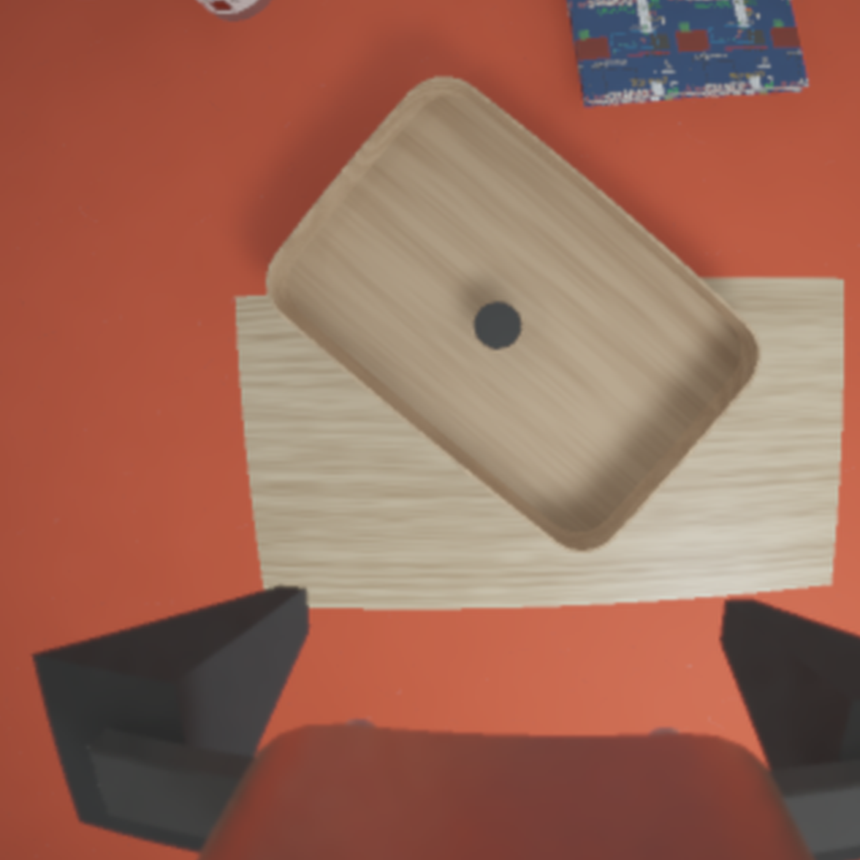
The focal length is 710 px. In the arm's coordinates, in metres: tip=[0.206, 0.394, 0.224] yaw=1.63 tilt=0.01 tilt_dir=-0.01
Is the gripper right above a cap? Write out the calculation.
Cap: pixel (497, 326)
Where the gripper would land: (521, 404)
Error right in the picture: about -0.014 m
Error up in the picture: about 0.047 m
Picture right, in the arm's axes = (cos(yaw), sin(yaw)) = (cos(1.63), sin(1.63)) = (-0.059, 0.998)
Picture up, in the arm's axes = (-sin(yaw), cos(yaw)) = (-0.998, -0.059)
Move = error right * picture right + error up * picture up = -0.014 * (-0.059, 0.998) + 0.047 * (-0.998, -0.059) = (-0.046, -0.017) m
New position = tip + move = (0.206, 0.394) + (-0.046, -0.017) = (0.160, 0.377) m
Length of the move = sqrt((-0.046)^2 + (-0.017)^2) = 0.049 m
Lined up (within 0.02 m)? 0.049 >= 0.02, so no
